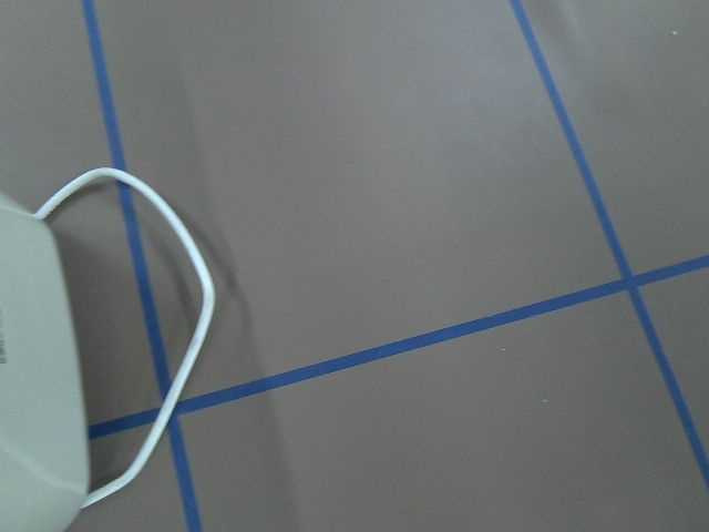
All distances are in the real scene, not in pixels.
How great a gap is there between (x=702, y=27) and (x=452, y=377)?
454mm

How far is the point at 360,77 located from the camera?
1.571 feet

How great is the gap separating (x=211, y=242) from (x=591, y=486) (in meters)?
0.368

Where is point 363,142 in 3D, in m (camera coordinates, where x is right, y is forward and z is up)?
(0.008, 0.464, 0.113)

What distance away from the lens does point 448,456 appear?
409 mm

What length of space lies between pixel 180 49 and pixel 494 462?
17.73 inches

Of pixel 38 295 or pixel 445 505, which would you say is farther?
pixel 445 505

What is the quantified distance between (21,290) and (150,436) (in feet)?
0.452

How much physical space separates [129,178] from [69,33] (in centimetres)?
16.5

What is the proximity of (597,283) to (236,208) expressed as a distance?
0.322 m

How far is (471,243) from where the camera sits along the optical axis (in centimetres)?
45.2

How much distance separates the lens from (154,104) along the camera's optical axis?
1.488ft

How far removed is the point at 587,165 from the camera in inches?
18.88

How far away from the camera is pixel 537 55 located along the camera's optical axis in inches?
19.78

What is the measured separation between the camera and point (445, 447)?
0.410 m

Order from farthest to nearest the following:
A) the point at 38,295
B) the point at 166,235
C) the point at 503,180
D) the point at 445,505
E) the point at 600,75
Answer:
the point at 600,75, the point at 503,180, the point at 166,235, the point at 445,505, the point at 38,295

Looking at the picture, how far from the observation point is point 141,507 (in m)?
0.381

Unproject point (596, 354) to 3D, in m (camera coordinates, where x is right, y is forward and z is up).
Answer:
(0.207, 0.439, -0.073)

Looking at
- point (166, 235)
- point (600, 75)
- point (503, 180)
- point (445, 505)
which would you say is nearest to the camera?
point (445, 505)

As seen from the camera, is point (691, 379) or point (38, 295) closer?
point (38, 295)

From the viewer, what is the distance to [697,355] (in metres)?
0.448

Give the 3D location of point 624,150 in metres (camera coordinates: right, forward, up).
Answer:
(0.256, 0.487, 0.112)
